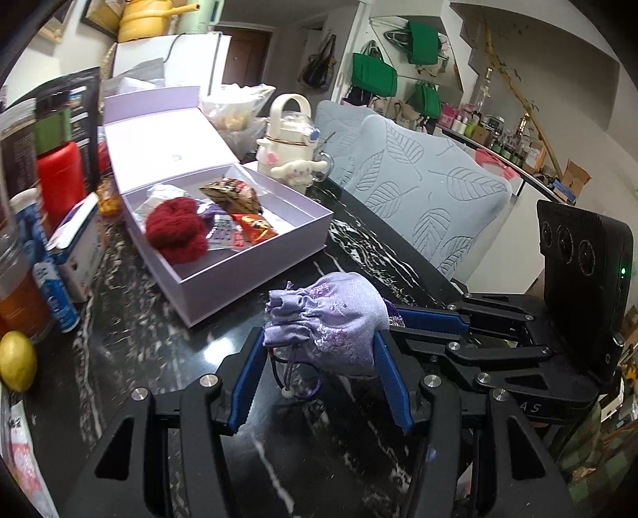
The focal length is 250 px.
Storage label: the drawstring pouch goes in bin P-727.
Question: Estimate how far from the lens the spot at pixel (289, 148) is. (Unit: inches) Reply in plain English.
Answer: 13.7 inches.

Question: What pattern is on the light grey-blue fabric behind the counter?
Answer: It has a pattern of outlined leaves.

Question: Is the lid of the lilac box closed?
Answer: No, it's open

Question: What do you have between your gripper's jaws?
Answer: A small lilac drawstring pouch

Question: Report the depth value at the open lilac box at pixel (279, 255). (Unit: inches) Reply in plain English.
Answer: Roughly 10.8 inches.

Question: how far away is point (161, 220) from the camera in this shot
(Unit: inches) Reply in plain English.
Answer: Roughly 7.7 inches.

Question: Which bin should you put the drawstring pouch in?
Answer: Bin P-727

